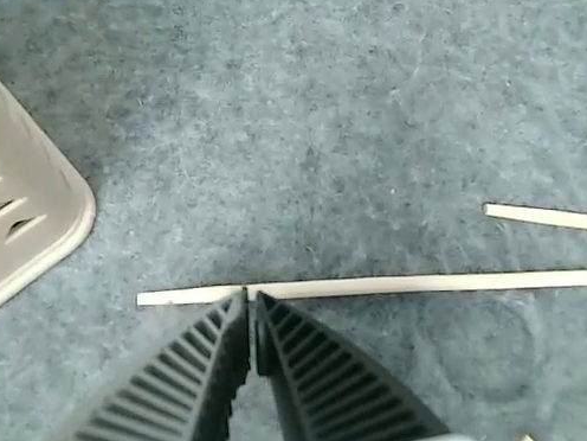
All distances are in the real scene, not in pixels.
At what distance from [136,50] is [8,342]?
0.354ft

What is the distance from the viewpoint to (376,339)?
186 millimetres

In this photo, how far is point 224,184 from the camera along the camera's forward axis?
0.188m

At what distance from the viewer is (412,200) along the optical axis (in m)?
0.193

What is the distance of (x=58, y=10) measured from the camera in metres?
0.194

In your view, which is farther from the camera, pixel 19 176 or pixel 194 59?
pixel 194 59

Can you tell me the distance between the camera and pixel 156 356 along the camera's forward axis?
102mm

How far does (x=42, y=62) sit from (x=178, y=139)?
0.056 m

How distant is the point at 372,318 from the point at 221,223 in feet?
0.201

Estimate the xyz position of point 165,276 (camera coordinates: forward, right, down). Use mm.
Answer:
(183, -43, 19)

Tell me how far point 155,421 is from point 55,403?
106 millimetres

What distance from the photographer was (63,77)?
0.624 ft

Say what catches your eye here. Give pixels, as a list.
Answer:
- chopstick (459, 282)

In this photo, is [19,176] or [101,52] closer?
[19,176]

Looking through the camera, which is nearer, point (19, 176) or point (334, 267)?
point (19, 176)

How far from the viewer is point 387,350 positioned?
0.185m

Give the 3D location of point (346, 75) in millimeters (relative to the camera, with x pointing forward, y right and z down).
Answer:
(197, 19, -53)

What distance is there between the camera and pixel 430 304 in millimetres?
187
